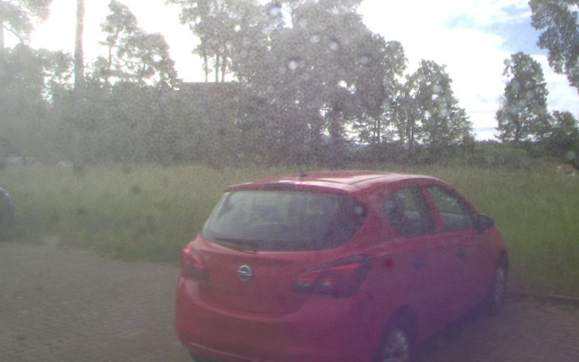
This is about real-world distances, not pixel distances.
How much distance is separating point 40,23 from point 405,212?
50.9 m

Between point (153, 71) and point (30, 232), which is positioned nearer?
point (30, 232)

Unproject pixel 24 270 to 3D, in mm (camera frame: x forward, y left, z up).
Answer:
(8670, 3748, -1217)

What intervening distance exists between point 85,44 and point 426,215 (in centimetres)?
2503

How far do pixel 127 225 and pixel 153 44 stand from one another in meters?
66.4

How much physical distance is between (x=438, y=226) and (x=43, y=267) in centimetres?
653

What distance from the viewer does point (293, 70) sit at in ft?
194

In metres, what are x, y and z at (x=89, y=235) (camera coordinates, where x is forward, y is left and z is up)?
(11.17, 3.69, -0.97)

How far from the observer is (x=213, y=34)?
47553 millimetres

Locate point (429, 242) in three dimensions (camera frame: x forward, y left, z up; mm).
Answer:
(4267, -1050, -439)

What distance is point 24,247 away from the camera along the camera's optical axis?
10.9 metres

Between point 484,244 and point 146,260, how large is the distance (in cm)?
578

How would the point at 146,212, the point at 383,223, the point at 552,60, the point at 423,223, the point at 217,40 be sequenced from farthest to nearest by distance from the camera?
the point at 217,40 → the point at 552,60 → the point at 146,212 → the point at 423,223 → the point at 383,223

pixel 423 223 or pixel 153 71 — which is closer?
pixel 423 223

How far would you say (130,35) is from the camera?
7607cm

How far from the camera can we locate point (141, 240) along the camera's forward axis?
10573mm

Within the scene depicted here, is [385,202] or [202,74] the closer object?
[385,202]

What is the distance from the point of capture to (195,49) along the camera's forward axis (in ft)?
185

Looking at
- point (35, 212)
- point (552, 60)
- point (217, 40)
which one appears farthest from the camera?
point (217, 40)

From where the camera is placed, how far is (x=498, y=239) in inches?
228

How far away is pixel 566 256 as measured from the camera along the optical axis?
6.63 meters

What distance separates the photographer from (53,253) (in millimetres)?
10263

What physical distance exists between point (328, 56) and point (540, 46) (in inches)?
865
